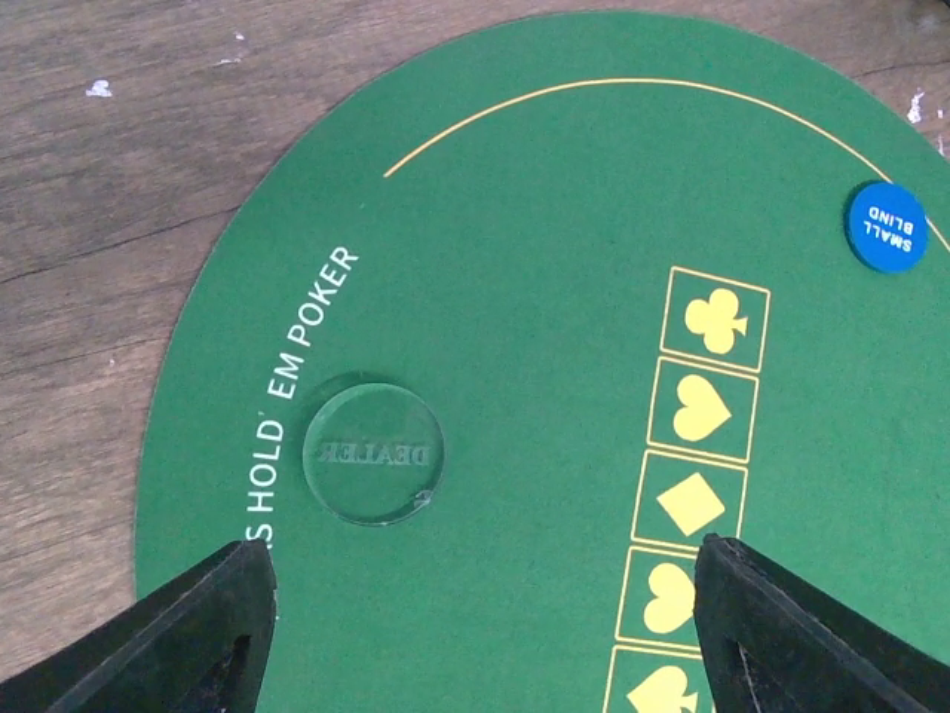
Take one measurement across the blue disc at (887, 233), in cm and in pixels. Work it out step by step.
Real span: about 4.9 cm
Opposite edges: (887, 183), (887, 272)
Apparent span = 272 - 183 = 89 px
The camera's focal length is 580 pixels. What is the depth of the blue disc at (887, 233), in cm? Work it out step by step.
Distance = focal length * real span / apparent span = 580 * 4.9 / 89 = 31.9 cm
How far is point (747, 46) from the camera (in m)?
0.305
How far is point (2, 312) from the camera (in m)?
0.233
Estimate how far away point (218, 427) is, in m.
0.242
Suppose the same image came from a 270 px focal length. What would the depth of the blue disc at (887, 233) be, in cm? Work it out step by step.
Distance = focal length * real span / apparent span = 270 * 4.9 / 89 = 14.9 cm
